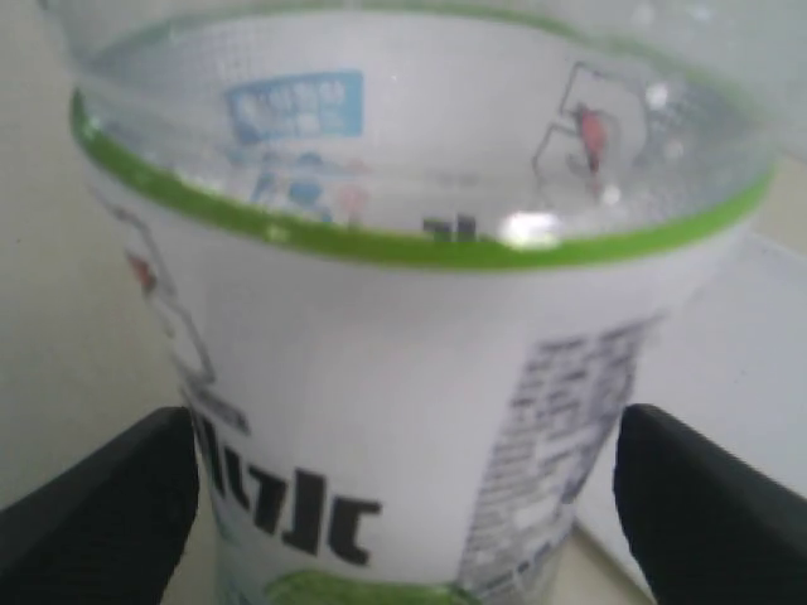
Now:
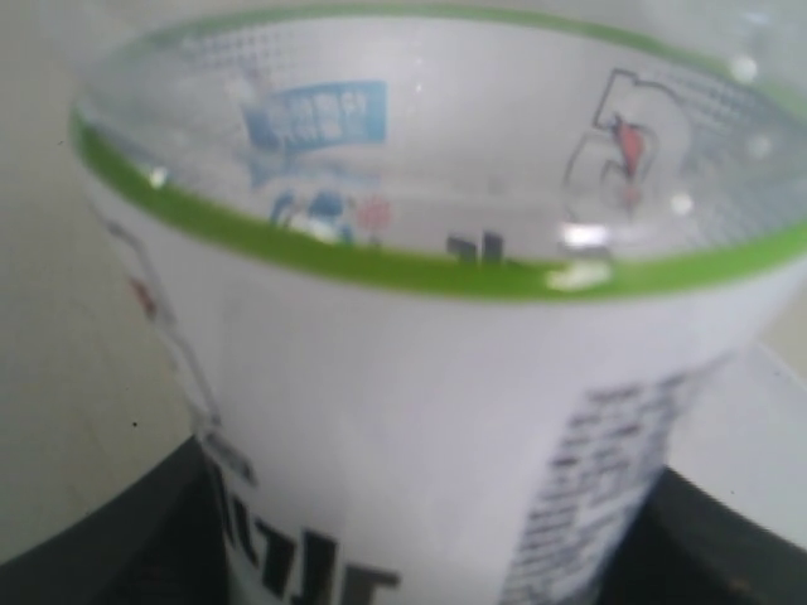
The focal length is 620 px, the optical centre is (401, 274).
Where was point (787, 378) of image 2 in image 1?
[786, 258]
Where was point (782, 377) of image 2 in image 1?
[780, 258]
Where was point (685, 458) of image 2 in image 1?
[697, 361]
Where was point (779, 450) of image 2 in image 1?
[792, 328]
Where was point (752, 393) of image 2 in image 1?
[752, 282]
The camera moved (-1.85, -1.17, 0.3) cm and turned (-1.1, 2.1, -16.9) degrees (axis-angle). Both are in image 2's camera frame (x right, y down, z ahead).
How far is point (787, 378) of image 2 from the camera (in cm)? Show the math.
Match in image 1: (786, 258)
Lens distortion: small
With the camera's turn undone = (786, 258) rotated by (1.1, -2.1, 16.9) degrees = (745, 354)
Disparity in x = 745 − 787 = -42 px
Pixels from centre = 745 − 401 = 344 px
Depth = (focal length × move right − pixels from centre × move ahead) ÷ disparity = (620 × (-1.85) − 344 × 0.3) ÷ (-42) = (-1147 − 103.2) ÷ (-42) = -1250.2 ÷ (-42) = 29.8 cm
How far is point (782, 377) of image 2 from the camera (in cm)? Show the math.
Match in image 1: (780, 258)
Lens distortion: small
With the camera's turn undone = (780, 258) rotated by (1.1, -2.1, 16.9) degrees = (740, 352)
Disparity in x = 740 − 782 = -42 px
Pixels from centre = 740 − 401 = 339 px
Depth = (focal length × move right − pixels from centre × move ahead) ÷ disparity = (620 × (-1.85) − 339 × 0.3) ÷ (-42) = (-1147 − 101.7) ÷ (-42) = -1248.7 ÷ (-42) = 29.7 cm
